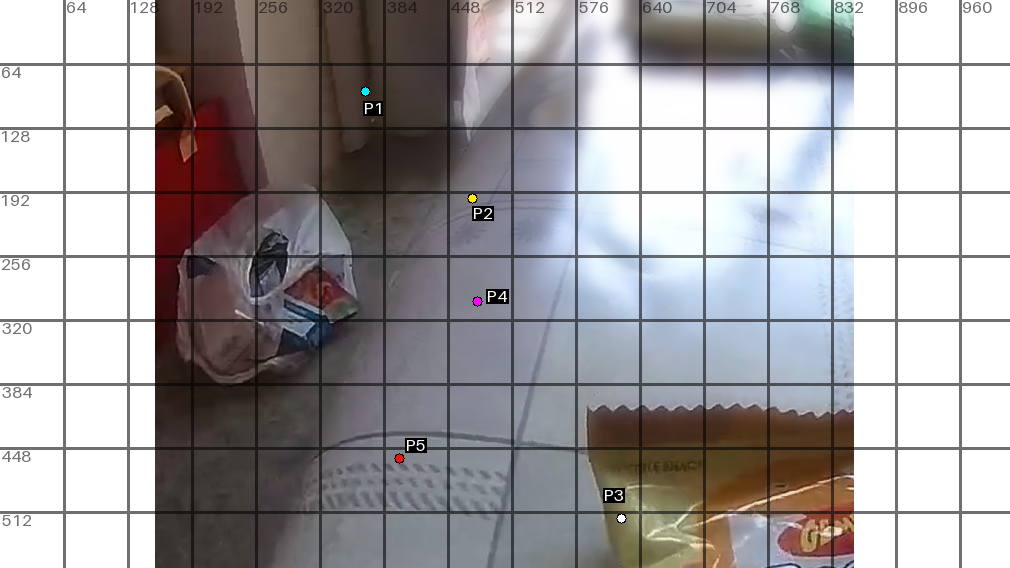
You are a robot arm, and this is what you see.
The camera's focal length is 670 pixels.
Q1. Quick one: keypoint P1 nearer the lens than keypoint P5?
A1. No

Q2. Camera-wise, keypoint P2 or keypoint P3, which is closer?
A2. Keypoint P3

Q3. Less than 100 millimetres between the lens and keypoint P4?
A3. No

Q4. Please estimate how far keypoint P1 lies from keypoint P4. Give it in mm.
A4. 1103 millimetres

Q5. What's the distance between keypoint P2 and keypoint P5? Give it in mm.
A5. 114 millimetres

